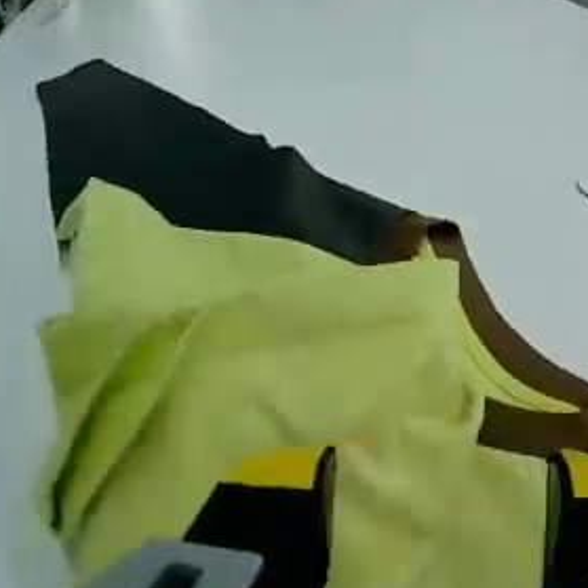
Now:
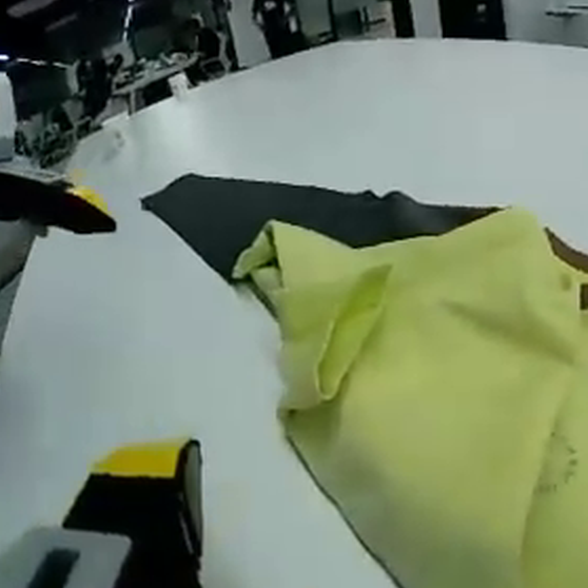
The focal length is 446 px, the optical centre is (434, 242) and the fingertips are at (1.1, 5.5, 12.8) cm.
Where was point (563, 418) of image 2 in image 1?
out of view
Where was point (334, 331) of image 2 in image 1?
[93, 408]
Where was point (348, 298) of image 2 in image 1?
[122, 357]
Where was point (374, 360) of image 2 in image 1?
[151, 458]
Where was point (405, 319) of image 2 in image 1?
[202, 409]
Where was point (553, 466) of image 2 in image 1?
out of view
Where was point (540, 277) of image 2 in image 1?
[421, 395]
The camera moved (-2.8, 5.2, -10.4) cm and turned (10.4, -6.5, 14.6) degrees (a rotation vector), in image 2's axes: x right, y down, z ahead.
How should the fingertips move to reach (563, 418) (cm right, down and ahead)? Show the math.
Match in image 1: out of view, so can't triangulate
Estimated depth ≈ 17.9 cm
Right of the camera ≈ 5.6 cm
Down from the camera ≈ 7.7 cm
From the fingertips = (right, down, depth) - fingertips = (5.6, 7.7, 17.9) - (1.1, 5.5, 12.8) = (4.5, 2.2, 5.1) cm
Between the fingers? no
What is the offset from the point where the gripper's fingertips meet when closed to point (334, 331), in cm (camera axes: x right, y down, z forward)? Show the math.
Match in image 1: (93, 408)
Lens distortion: too large to triangulate
Estimated depth ≈ 19.8 cm
Right of the camera ≈ -4.6 cm
Down from the camera ≈ 4.1 cm
From the fingertips = (right, down, depth) - fingertips = (-4.6, 4.1, 19.8) - (1.1, 5.5, 12.8) = (-5.7, -1.4, 7.0) cm
Between the fingers? no
